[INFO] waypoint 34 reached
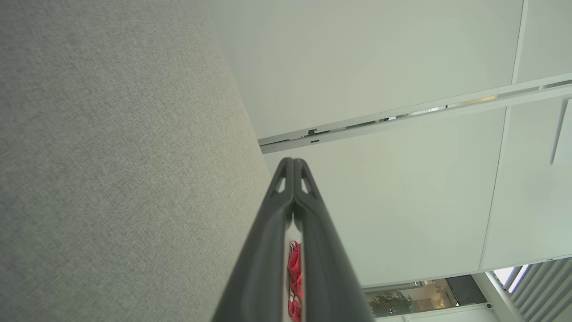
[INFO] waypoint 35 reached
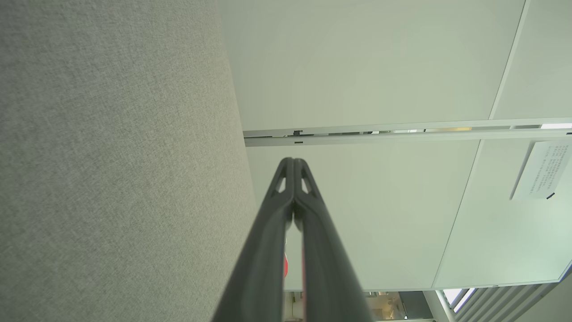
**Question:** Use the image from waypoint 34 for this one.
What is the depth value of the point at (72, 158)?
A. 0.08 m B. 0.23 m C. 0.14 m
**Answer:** C

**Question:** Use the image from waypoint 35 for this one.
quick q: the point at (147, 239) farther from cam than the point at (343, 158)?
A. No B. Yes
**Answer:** A

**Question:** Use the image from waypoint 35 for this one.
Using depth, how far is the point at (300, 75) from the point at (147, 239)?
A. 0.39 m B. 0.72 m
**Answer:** B

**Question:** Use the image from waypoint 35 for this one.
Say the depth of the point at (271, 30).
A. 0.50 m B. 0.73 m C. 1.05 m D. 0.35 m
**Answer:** B

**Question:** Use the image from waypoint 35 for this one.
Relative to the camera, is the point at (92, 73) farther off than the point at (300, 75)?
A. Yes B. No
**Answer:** B

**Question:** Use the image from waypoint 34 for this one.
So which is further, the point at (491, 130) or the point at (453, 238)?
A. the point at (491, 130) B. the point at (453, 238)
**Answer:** B

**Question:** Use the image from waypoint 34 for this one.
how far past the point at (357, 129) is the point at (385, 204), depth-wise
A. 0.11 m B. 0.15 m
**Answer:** B

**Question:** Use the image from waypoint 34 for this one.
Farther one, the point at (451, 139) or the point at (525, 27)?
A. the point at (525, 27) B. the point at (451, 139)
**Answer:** B

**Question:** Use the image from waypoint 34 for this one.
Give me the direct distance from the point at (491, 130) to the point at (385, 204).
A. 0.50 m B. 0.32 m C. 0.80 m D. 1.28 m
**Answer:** A

